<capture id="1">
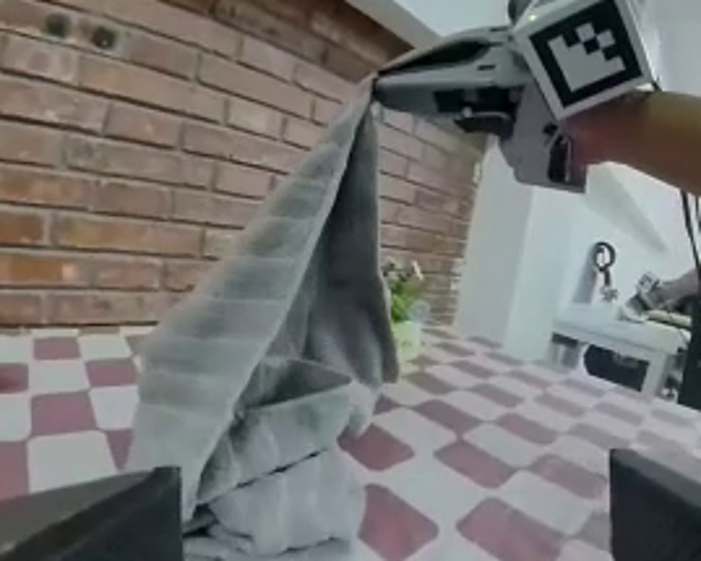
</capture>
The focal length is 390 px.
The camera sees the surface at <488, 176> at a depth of 118 cm.
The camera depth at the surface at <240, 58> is 65 cm.
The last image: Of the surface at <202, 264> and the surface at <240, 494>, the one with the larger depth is the surface at <202, 264>.
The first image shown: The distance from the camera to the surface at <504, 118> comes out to 24 cm.
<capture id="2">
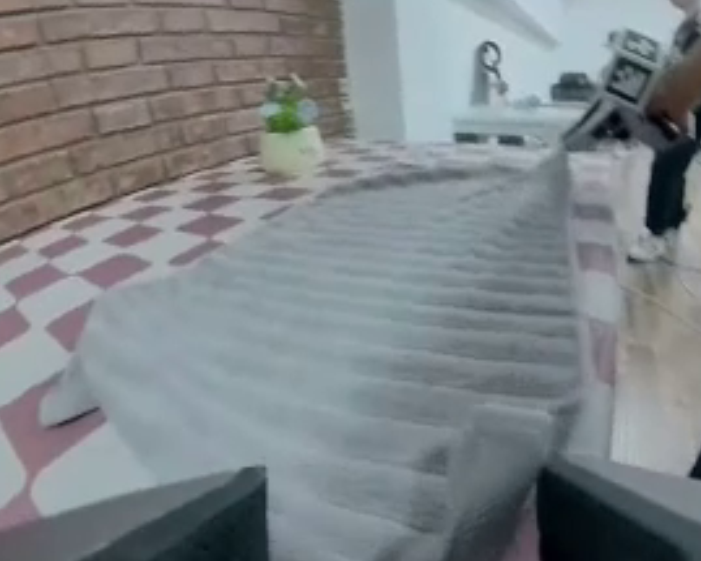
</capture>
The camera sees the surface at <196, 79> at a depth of 80 cm.
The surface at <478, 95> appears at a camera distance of 230 cm.
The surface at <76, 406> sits 22 cm from the camera.
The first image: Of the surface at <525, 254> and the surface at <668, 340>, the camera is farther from the surface at <668, 340>.
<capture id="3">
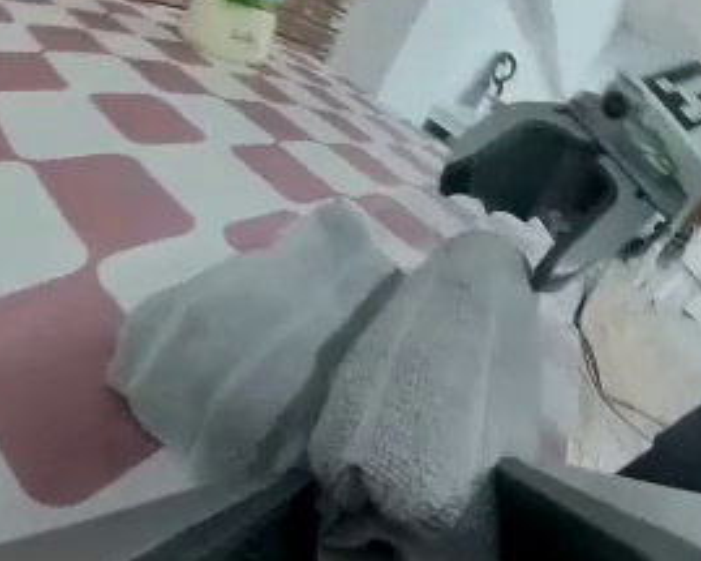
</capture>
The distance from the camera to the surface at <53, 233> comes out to 16 cm.
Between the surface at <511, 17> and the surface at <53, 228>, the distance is 241 cm.
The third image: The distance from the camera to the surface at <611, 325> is 280 cm.
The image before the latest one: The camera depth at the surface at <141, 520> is 8 cm.
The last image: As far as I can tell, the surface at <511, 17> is 181 cm from the camera.
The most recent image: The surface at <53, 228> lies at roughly 16 cm from the camera.
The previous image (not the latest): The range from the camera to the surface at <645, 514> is 6 cm.
